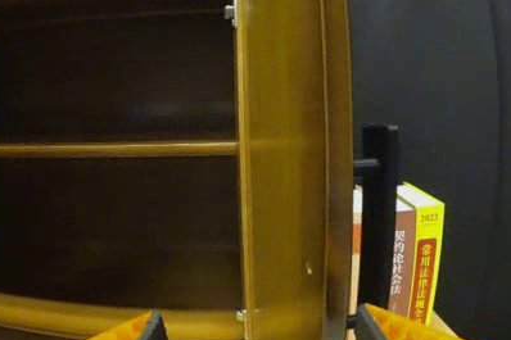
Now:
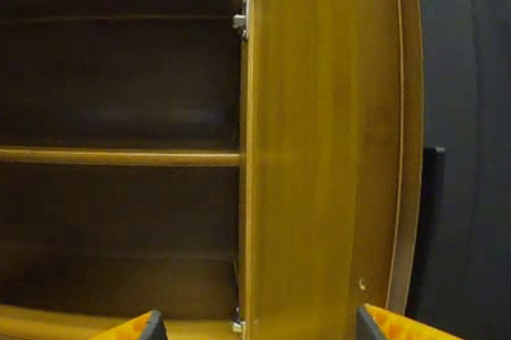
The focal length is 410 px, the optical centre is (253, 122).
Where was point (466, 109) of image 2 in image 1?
[487, 94]
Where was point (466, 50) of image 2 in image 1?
[485, 33]
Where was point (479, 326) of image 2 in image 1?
[505, 316]
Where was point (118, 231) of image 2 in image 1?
[138, 223]
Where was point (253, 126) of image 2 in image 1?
[244, 114]
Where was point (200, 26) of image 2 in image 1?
[207, 19]
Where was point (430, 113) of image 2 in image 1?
[450, 98]
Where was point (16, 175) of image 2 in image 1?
[38, 171]
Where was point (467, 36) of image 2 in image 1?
[485, 19]
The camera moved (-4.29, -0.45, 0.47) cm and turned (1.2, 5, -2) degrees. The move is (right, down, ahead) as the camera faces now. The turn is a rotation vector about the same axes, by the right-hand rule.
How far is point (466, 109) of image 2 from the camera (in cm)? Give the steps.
Same point in image 1: (487, 94)
Lens distortion: too large to triangulate
Estimated depth ≈ 102.2 cm
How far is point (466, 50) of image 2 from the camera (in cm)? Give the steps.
Same point in image 1: (485, 33)
Lens distortion: too large to triangulate
Estimated depth ≈ 102.5 cm
